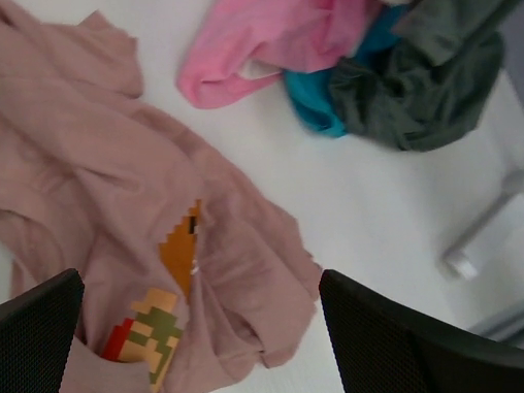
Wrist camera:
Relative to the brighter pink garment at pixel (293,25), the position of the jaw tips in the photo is lower.
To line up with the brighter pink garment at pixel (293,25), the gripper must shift right.
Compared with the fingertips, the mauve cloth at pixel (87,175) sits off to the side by 8 cm left.
